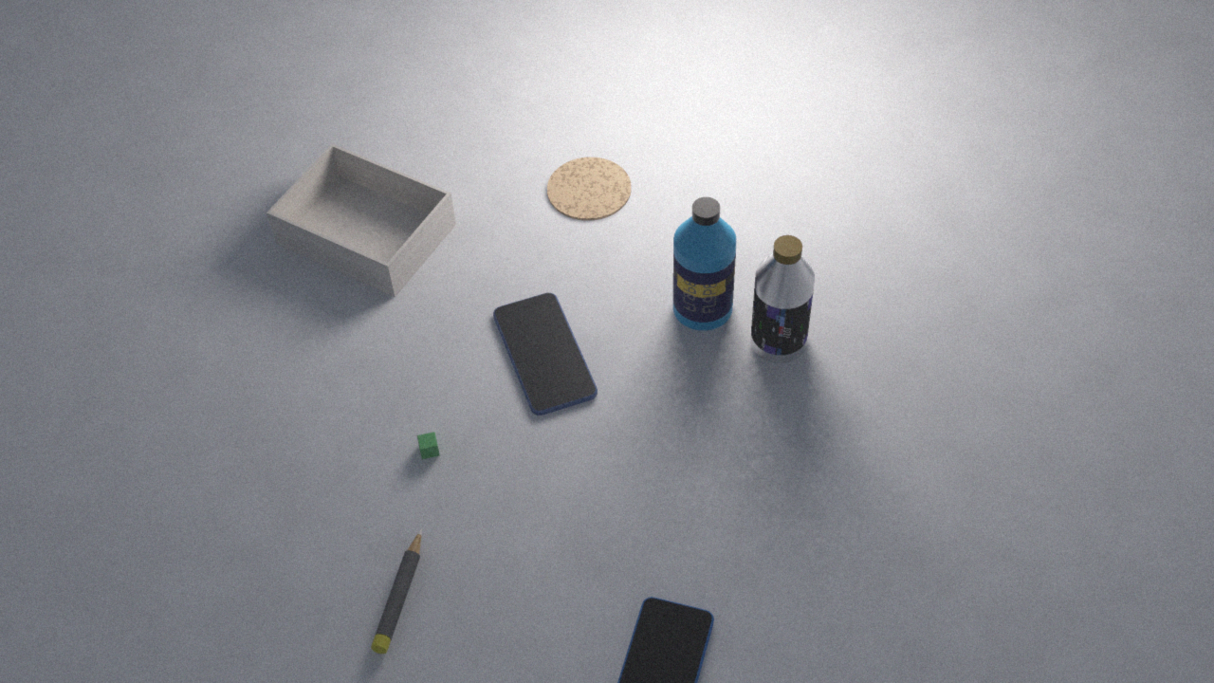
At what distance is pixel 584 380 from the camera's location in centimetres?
162.9

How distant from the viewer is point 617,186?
71.35 inches

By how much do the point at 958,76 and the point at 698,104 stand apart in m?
0.34

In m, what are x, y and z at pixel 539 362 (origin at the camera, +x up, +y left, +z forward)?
(-0.024, 0.075, 1.646)

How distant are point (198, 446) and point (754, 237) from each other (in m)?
0.68

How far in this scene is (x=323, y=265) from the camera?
1753 mm

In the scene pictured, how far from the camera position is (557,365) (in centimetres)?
164.3

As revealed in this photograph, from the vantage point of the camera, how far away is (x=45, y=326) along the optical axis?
170.9 centimetres

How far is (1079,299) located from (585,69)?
69.6 centimetres

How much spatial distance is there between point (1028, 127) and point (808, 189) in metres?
0.30

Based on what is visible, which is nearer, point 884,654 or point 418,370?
point 884,654

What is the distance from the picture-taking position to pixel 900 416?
159.7 centimetres

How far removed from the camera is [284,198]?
5.733ft

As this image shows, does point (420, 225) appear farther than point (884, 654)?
Yes

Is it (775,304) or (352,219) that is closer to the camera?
(775,304)

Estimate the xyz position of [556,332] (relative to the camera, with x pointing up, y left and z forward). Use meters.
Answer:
(0.010, 0.057, 1.671)

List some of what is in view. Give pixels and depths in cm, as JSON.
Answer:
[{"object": "block", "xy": [428, 445], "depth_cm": 156.9}]

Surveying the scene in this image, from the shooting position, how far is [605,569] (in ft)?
4.90
